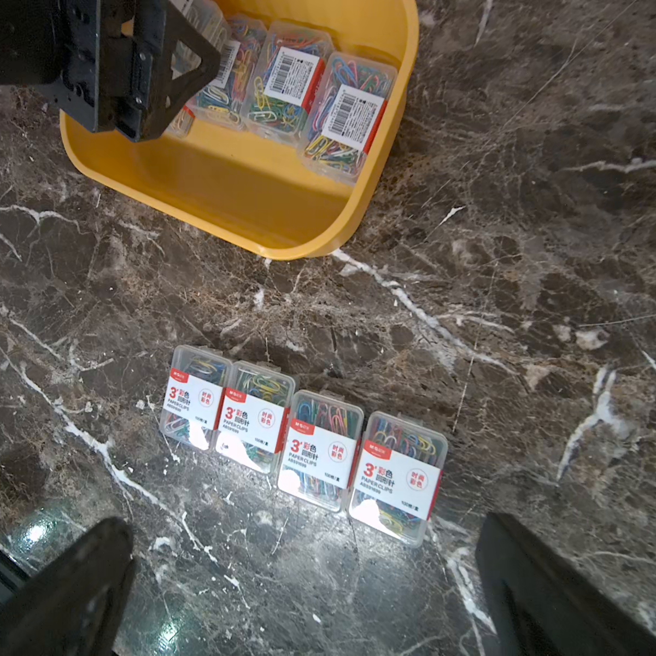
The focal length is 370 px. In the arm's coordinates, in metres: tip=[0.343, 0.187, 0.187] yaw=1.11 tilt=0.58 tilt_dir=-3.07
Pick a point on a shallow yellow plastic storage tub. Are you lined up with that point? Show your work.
Shallow yellow plastic storage tub: at (232, 183)
Spot straight below the gripper: (382, 415)
Error right in the image ≈ -0.122 m
Error up in the image ≈ 0.164 m
Image right, in the arm's axes = (cos(yaw), sin(yaw)) = (cos(1.11), sin(1.11)) = (0.445, 0.896)
Image up, in the arm's axes = (-sin(yaw), cos(yaw)) = (-0.896, 0.445)
Move = error right × image right + error up × image up = -0.122 × (0.445, 0.896) + 0.164 × (-0.896, 0.445) = (-0.201, -0.036) m
Goal = tip + move = (0.343, 0.187) + (-0.201, -0.036) = (0.142, 0.151) m
Distance to move = √((-0.201)² + (-0.036)²) = 0.204 m
Lined up (within 0.02 m)? 0.204 ≥ 0.02, so no
